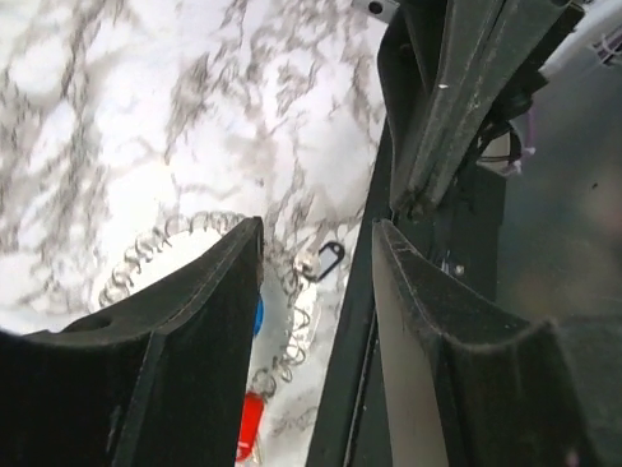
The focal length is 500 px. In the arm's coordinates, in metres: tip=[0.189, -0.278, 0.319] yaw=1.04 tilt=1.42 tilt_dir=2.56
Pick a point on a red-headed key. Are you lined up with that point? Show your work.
Red-headed key: at (253, 419)
Where the gripper would land, going straight down: (205, 372)
Error right in the image ≈ 0.041 m
Error up in the image ≈ -0.032 m
Image right, in the arm's axes = (cos(yaw), sin(yaw)) = (cos(1.04), sin(1.04)) = (0.506, 0.862)
Image up, in the arm's axes = (-sin(yaw), cos(yaw)) = (-0.862, 0.506)
Move = error right * image right + error up * image up = 0.041 * (0.506, 0.862) + (-0.032) * (-0.862, 0.506) = (0.048, 0.019) m
Goal = tip + move = (0.189, -0.278) + (0.048, 0.019) = (0.237, -0.259) m
Length of the move = sqrt(0.048^2 + 0.019^2) = 0.052 m
Lined up (within 0.02 m)? 0.052 >= 0.02, so no
